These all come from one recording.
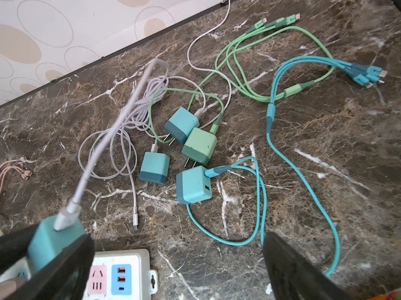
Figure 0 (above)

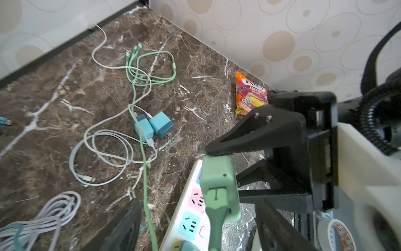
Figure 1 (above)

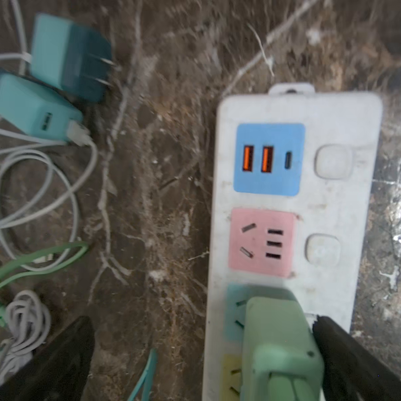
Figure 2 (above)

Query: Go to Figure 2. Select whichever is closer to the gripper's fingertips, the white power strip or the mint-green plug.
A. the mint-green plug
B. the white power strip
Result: A. the mint-green plug
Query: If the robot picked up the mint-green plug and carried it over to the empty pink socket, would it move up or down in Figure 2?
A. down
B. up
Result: B. up
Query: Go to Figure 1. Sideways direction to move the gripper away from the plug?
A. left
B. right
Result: B. right
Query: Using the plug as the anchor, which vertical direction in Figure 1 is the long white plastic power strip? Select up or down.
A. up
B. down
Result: B. down
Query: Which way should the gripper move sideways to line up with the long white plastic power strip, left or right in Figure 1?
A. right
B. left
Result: B. left
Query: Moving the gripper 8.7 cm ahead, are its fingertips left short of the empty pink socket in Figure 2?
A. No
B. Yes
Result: A. No
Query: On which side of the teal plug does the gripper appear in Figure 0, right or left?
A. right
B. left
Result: A. right
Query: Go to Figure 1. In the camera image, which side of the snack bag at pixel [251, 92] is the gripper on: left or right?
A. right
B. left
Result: B. left
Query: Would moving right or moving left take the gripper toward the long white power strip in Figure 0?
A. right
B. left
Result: B. left
